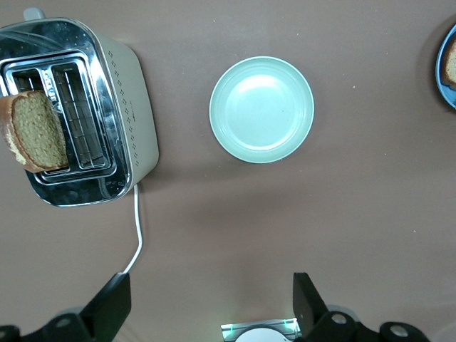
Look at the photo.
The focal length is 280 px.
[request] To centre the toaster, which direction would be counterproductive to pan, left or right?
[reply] Right.
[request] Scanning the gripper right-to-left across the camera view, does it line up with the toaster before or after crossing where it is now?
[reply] After.
